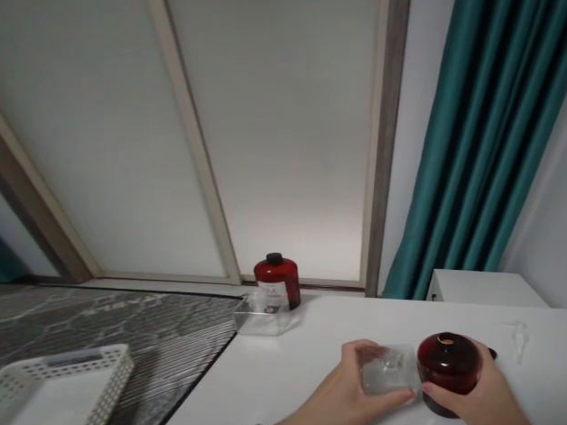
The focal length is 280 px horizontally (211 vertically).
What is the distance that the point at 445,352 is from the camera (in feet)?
0.841

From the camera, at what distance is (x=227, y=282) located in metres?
2.065

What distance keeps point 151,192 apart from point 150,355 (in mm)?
1220

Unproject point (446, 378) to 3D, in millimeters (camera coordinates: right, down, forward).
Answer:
(168, 243, 244)

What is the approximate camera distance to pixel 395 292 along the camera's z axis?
1.335m

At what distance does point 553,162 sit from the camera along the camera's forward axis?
88.7 centimetres

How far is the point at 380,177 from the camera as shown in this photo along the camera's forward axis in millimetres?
1222

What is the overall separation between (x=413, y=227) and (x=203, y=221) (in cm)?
115.7

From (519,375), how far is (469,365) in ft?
0.582

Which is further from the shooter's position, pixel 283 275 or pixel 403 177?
pixel 403 177

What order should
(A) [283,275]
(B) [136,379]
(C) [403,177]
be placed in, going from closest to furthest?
(A) [283,275]
(B) [136,379]
(C) [403,177]

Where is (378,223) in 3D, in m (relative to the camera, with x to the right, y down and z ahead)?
(0.436, 0.058, 1.315)

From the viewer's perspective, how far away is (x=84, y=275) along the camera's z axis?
2.396 metres

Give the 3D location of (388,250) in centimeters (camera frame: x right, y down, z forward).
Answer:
(49.8, 24.2, 132.1)

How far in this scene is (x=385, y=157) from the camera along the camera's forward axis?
1.168 metres

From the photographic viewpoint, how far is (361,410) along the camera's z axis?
257mm

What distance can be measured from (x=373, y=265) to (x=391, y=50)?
46.19 inches

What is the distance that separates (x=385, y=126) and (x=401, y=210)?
1.443 feet

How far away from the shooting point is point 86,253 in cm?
224.7

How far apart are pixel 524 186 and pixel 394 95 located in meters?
0.660

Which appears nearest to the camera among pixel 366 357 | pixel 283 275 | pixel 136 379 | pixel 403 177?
pixel 366 357

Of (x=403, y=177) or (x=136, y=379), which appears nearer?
(x=136, y=379)

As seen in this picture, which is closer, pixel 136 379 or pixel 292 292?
pixel 292 292
